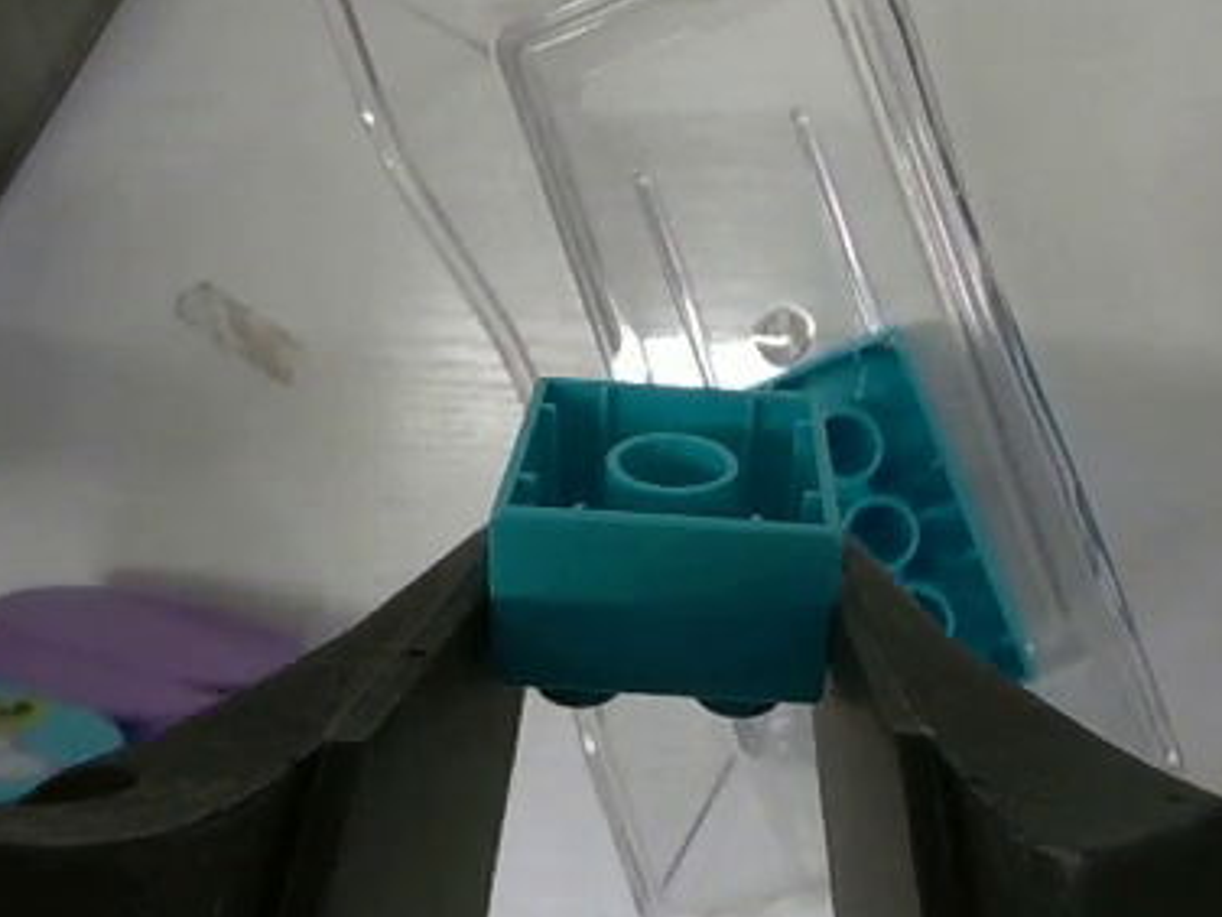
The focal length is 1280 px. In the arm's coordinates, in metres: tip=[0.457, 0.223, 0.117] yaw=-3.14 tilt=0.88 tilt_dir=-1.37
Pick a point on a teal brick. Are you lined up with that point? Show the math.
Teal brick: pixel (671, 534)
Going straight down, the gripper lands at: (664, 557)
Offset right in the picture ≈ 0.007 m
Offset up in the picture ≈ 0.005 m
Picture right, in the arm's axes = (cos(yaw), sin(yaw)) = (cos(-3.14), sin(-3.14)) = (-1.000, -0.002)
Picture up, in the arm's axes = (-sin(yaw), cos(yaw)) = (0.002, -1.000)
Move = offset right × picture right + offset up × picture up = 0.007 × (-1.000, -0.002) + 0.005 × (0.002, -1.000) = (-0.007, -0.005) m
Goal = tip + move = (0.457, 0.223) + (-0.007, -0.005) = (0.450, 0.218) m
Distance to move = √((-0.007)² + (-0.005)²) = 0.009 m
Lined up (within 0.02 m)? 0.009 < 0.02, so yes
